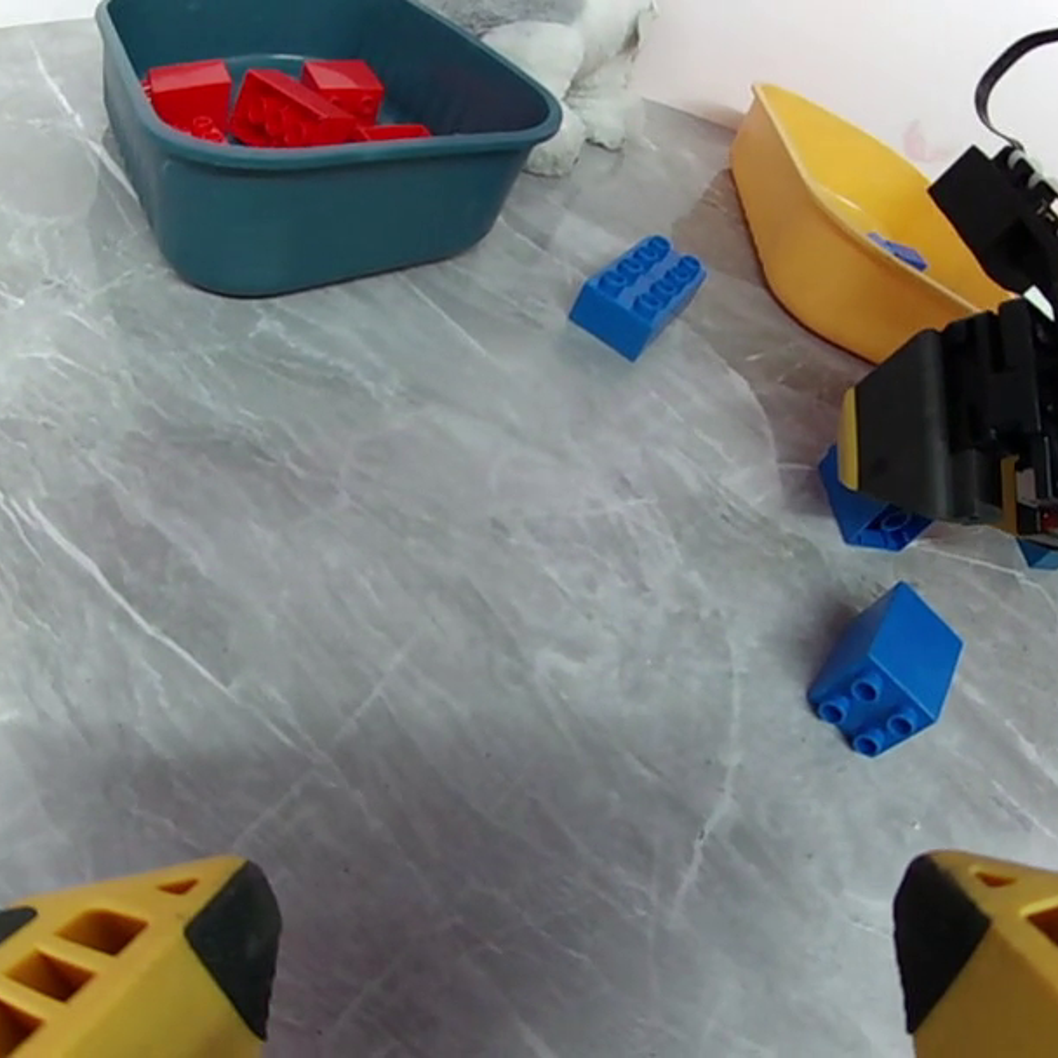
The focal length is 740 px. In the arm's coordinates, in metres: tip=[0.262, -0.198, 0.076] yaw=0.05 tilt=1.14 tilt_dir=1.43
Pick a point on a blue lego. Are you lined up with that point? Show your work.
Blue lego: pixel (883, 681)
Spot straight below the gripper: (476, 939)
Error right in the picture ≈ 0.107 m
Error up in the picture ≈ 0.069 m
Picture right, in the arm's axes = (cos(yaw), sin(yaw)) = (cos(0.05), sin(0.05)) = (0.999, 0.050)
Picture up, in the arm's axes = (-sin(yaw), cos(yaw)) = (-0.050, 0.999)
Move = error right · picture right + error up · picture up = 0.107 · (0.999, 0.050) + 0.069 · (-0.050, 0.999) = (0.103, 0.074) m
Target = tip + move = (0.262, -0.198) + (0.103, 0.074) = (0.365, -0.124) m
Distance to move = √(0.103² + 0.074²) = 0.127 m
Lined up (within 0.02 m)? 0.127 ≥ 0.02, so no
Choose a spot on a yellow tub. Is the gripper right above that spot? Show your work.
Yellow tub: pixel (796, 207)
Spot straight below the gripper: (476, 939)
Error right in the picture ≈ 0.115 m
Error up in the picture ≈ 0.306 m
Picture right, in the arm's axes = (cos(yaw), sin(yaw)) = (cos(0.05), sin(0.05)) = (0.999, 0.050)
Picture up, in the arm's axes = (-sin(yaw), cos(yaw)) = (-0.050, 0.999)
Move = error right · picture right + error up · picture up = 0.115 · (0.999, 0.050) + 0.306 · (-0.050, 0.999) = (0.100, 0.311) m
Target = tip + move = (0.262, -0.198) + (0.100, 0.311) = (0.362, 0.113) m
Distance to move = √(0.100² + 0.311²) = 0.327 m
Lined up (within 0.02 m)? 0.327 ≥ 0.02, so no
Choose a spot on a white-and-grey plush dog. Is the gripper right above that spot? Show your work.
White-and-grey plush dog: pixel (578, 46)
Spot straight below the gripper: (476, 939)
Error right in the picture ≈ -0.007 m (measured parallel to the ground, though from here the point appears right of the landing spot)
Error up in the picture ≈ 0.358 m
Picture right, in the arm's axes = (cos(yaw), sin(yaw)) = (cos(0.05), sin(0.05)) = (0.999, 0.050)
Picture up, in the arm's axes = (-sin(yaw), cos(yaw)) = (-0.050, 0.999)
Move = error right · picture right + error up · picture up = -0.007 · (0.999, 0.050) + 0.358 · (-0.050, 0.999) = (-0.025, 0.357) m
Target = tip + move = (0.262, -0.198) + (-0.025, 0.357) = (0.237, 0.159) m
Distance to move = √((-0.025)² + 0.357²) = 0.358 m
Lined up (within 0.02 m)? 0.358 ≥ 0.02, so no
